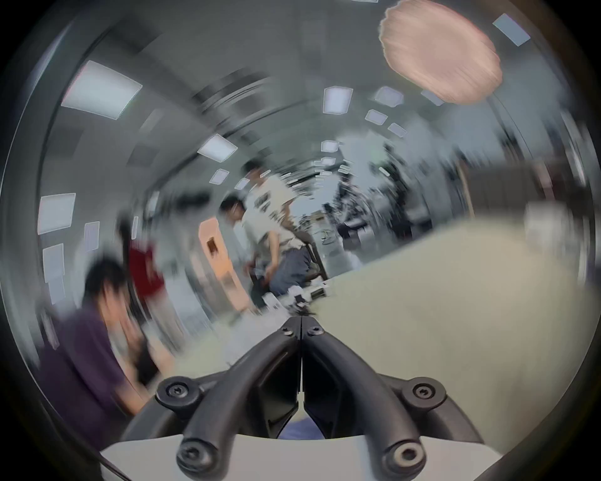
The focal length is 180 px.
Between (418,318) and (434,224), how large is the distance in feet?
8.673

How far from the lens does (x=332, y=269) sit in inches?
106.70

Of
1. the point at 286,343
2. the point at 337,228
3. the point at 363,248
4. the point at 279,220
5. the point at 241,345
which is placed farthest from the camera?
the point at 337,228

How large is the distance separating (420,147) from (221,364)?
3471 mm

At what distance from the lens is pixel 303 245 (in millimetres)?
1463

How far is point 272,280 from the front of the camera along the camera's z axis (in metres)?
1.183

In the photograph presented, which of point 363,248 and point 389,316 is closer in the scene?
point 389,316

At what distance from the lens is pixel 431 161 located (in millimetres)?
2087

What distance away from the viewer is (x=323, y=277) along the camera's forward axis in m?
1.371

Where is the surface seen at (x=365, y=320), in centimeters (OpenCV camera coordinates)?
(21.5, 26.4, 53.0)

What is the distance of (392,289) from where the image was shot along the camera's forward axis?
0.618 metres

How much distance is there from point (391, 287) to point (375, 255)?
1.843 metres

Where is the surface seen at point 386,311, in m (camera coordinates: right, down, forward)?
(0.283, 0.233, 0.519)

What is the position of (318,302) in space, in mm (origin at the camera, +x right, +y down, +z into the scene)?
(86, 297, 820)

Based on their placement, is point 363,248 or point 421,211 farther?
point 363,248

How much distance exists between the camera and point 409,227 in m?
2.294

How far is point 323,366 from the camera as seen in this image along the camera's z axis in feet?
0.227

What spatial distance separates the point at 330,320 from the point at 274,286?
583mm

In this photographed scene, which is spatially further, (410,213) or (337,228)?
(337,228)

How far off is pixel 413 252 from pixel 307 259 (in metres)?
0.807

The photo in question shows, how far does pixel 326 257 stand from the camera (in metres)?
3.604

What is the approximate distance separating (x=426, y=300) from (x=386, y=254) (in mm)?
1878

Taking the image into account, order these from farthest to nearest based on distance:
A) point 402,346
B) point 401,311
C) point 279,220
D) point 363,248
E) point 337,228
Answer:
1. point 337,228
2. point 363,248
3. point 279,220
4. point 401,311
5. point 402,346
